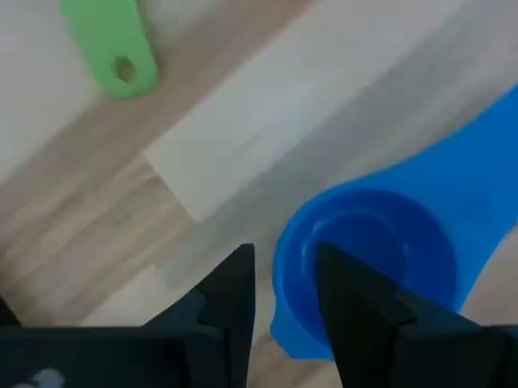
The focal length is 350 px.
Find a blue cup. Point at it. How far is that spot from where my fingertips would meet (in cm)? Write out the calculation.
Where the fingertips would meet: pixel (284, 258), depth ≈ 11.0 cm
Blue cup: pixel (422, 217), depth ≈ 11.7 cm
Ahead = object depth − fingertip depth = 11.7 − 11.0 = 0.7 cm
Right of the fingertips ≈ 4.7 cm
Down from the fingertips ≈ -1.3 cm
Straight-line distance = √(ahead² + right² + down²) = √(0.7² + 4.7² + (-1.3)²) = 4.9 cm
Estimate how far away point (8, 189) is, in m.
0.16
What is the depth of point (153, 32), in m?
0.15
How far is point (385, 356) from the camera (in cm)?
6.2
